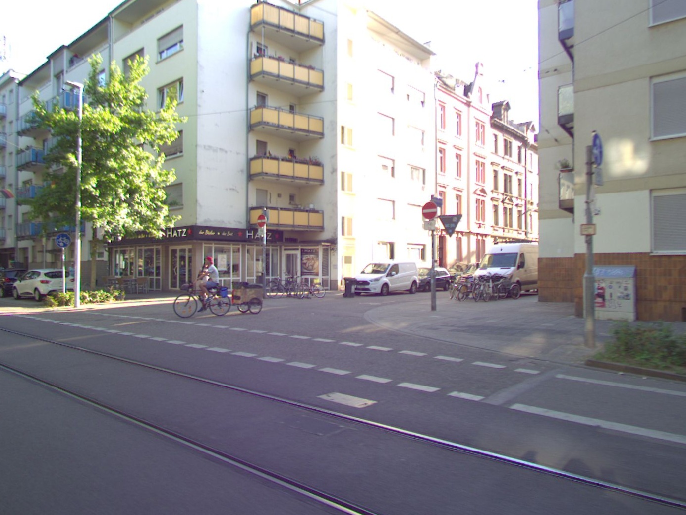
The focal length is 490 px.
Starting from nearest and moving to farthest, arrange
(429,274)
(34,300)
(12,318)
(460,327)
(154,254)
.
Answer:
(460,327) < (12,318) < (34,300) < (429,274) < (154,254)

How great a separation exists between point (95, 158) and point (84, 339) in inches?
515

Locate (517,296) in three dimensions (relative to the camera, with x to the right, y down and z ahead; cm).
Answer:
(754, 164, 2174)

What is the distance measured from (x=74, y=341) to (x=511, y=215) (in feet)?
151

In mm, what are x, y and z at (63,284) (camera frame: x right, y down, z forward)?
(-13050, 1220, 22626)

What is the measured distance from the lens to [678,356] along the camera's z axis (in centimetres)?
748

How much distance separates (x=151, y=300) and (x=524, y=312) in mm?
15791

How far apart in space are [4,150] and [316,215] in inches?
1340

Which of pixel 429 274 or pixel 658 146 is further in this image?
pixel 429 274

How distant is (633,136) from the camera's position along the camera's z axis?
12719mm

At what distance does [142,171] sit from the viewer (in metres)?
20.5

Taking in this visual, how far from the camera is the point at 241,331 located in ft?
36.4

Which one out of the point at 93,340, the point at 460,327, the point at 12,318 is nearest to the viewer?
the point at 93,340

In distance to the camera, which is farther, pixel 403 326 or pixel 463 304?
pixel 463 304

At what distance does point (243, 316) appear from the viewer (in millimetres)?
14066

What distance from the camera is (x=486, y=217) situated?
147 feet

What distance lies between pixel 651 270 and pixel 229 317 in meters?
11.1

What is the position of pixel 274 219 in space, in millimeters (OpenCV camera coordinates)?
(-3827, -2041, 27351)

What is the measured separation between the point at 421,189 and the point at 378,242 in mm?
6609

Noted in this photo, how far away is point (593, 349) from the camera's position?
8509mm

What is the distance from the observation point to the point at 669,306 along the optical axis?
40.1ft

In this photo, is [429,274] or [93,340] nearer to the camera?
[93,340]

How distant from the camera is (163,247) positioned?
88.0 feet
